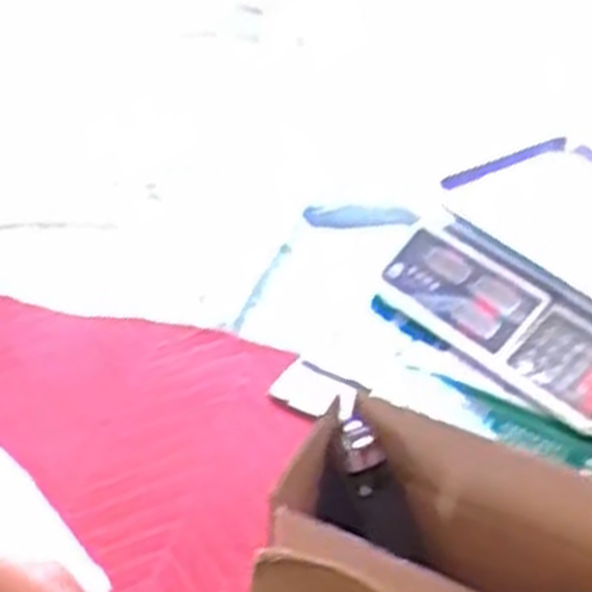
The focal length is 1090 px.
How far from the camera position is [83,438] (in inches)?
42.58

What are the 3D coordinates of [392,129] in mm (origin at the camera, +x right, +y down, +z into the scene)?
(161, -279, 1974)

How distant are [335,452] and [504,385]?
463 millimetres

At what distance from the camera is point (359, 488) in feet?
2.62

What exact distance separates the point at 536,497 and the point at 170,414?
44.9 cm

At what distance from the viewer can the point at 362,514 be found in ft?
2.66

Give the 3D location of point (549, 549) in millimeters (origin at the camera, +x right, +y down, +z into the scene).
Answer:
(183, 183, 792)

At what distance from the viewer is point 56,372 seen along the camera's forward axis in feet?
3.77

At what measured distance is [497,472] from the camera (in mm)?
783

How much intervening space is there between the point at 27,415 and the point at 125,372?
0.12 m

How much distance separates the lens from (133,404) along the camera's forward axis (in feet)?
3.66

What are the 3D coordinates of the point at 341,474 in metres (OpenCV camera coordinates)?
(0.033, 0.130, 0.789)

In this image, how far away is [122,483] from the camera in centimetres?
102.9

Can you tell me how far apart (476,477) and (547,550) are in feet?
0.24

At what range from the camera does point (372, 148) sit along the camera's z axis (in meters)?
1.97

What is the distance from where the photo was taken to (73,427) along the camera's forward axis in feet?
3.58
